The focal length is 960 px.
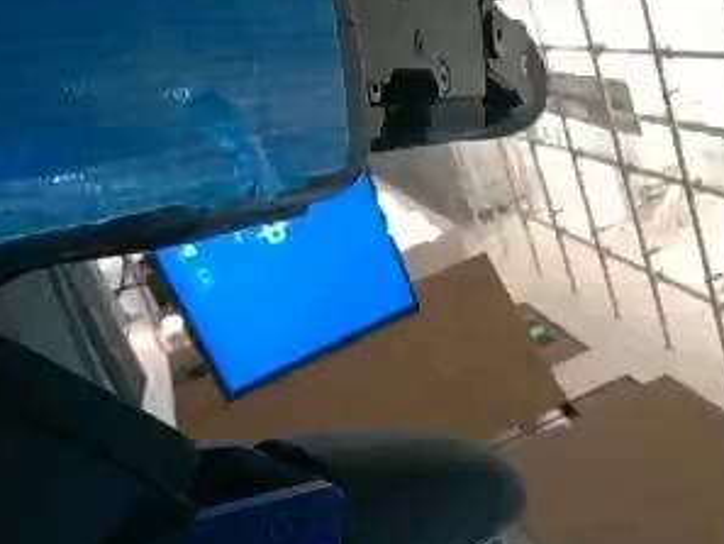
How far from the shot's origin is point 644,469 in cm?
326.9

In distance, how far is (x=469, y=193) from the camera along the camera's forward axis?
5.45m

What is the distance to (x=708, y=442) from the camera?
3.28 m

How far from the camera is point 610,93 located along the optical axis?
454.1 centimetres

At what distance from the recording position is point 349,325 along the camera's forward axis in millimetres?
1656

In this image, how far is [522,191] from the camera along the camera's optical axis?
548.9 centimetres

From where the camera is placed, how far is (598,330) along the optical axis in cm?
484.2

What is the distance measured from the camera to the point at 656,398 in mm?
3660

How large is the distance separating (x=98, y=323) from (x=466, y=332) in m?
2.60

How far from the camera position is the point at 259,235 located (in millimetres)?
1553

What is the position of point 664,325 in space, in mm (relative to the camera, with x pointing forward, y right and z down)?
(4552, 1443, 260)

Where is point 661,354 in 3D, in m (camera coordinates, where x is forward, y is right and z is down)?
(4.373, 1.379, 0.385)

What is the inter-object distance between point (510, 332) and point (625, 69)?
4.610 ft

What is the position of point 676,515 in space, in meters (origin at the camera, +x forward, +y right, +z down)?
(2.985, 1.005, 0.779)

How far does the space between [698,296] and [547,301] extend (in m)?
1.12
